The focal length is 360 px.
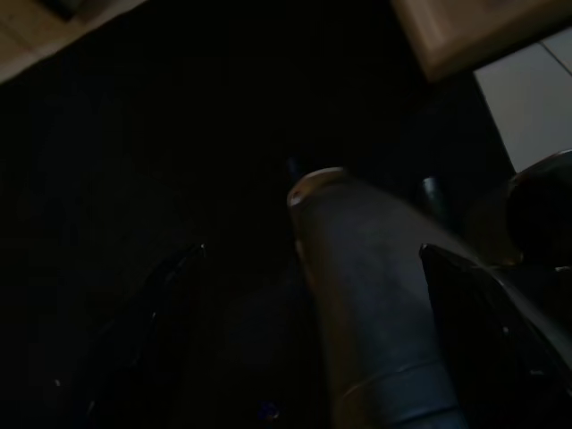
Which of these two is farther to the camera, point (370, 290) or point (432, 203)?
point (432, 203)

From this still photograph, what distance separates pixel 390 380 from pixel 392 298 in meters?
0.026

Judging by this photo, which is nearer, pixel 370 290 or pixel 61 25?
pixel 370 290

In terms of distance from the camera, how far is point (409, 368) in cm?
10.0

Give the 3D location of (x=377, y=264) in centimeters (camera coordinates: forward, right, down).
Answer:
(13.4, 3.5, 1.8)

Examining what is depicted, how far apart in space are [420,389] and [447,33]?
1.584 feet

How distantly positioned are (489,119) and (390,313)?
63.8 centimetres

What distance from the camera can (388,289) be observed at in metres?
0.121

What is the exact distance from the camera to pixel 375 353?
0.107 m

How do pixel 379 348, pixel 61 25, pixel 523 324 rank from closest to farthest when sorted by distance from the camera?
1. pixel 523 324
2. pixel 379 348
3. pixel 61 25

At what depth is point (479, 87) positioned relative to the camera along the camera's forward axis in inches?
24.19

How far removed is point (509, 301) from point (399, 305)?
0.040 meters

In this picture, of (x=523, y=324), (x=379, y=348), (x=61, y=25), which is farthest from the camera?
(x=61, y=25)

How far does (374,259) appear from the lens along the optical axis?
0.453ft

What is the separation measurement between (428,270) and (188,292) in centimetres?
6.8

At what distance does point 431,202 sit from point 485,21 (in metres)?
0.305

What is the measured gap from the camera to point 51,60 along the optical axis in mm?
575

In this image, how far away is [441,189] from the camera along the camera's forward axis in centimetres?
62.7

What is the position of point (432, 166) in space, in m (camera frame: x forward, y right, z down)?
(0.627, 0.259, -0.087)

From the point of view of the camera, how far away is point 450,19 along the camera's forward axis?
429 mm

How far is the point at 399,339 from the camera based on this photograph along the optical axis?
0.348 feet

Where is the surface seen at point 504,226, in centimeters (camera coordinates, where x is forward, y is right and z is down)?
(32.7, 20.2, 1.0)

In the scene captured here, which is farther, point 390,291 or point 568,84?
point 568,84
